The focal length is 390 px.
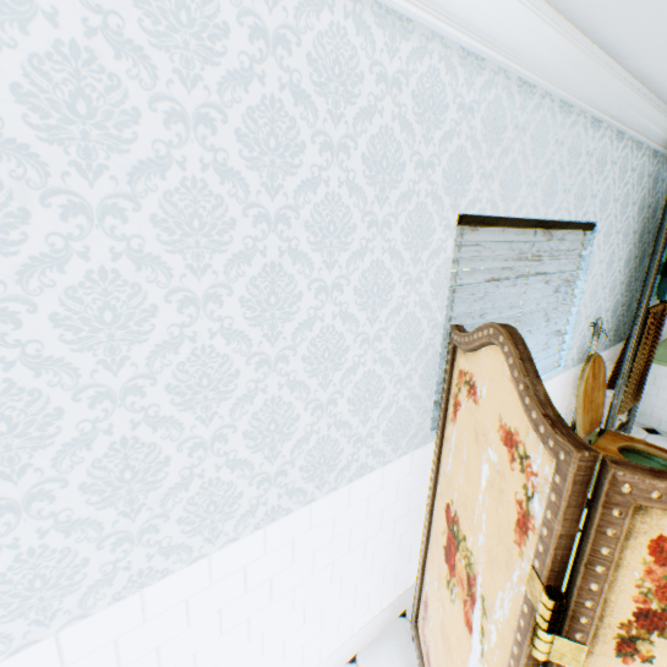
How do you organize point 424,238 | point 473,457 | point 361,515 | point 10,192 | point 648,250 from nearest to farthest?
point 10,192, point 473,457, point 424,238, point 361,515, point 648,250

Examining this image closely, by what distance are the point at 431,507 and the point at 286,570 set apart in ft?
2.57

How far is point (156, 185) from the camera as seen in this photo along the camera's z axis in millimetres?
976

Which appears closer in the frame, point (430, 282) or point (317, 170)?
point (317, 170)

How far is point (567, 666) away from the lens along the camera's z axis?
921 millimetres

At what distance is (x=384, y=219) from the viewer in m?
1.49

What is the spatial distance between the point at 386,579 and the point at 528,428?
5.29 feet

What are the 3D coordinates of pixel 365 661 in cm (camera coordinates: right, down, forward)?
(18, 179, 214)

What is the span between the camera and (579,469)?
2.73 feet

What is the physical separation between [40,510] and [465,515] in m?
1.38

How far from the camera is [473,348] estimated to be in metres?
1.49

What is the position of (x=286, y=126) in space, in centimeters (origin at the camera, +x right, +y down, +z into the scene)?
(-13, -61, 115)

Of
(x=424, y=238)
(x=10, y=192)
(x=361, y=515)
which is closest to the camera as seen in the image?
(x=10, y=192)

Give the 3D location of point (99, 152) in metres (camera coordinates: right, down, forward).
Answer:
(-0.52, -0.41, 0.89)

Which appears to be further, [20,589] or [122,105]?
[20,589]

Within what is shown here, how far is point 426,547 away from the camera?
6.79 feet

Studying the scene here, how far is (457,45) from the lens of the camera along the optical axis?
4.89ft

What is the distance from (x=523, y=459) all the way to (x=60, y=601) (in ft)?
4.38

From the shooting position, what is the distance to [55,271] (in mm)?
895

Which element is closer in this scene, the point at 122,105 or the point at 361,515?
the point at 122,105

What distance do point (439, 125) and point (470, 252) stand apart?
642 millimetres

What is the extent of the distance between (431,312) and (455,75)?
3.18 feet

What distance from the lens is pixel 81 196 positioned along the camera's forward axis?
889 mm
